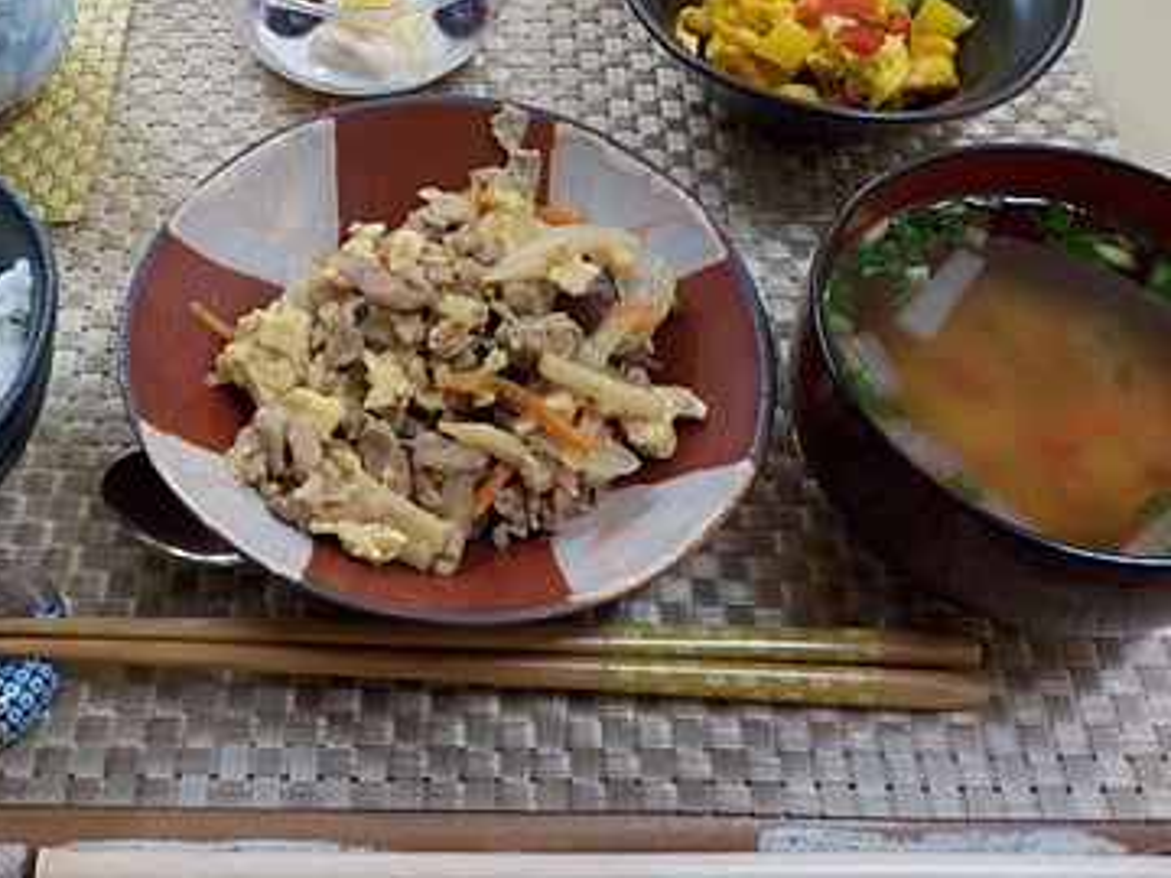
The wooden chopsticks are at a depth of 45.5 centimetres.
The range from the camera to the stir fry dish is 48.6 centimetres.
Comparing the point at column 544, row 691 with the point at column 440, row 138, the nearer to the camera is the point at column 544, row 691.
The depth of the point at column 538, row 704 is 46.0 centimetres.
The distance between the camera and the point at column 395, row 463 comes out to 47.4 centimetres.
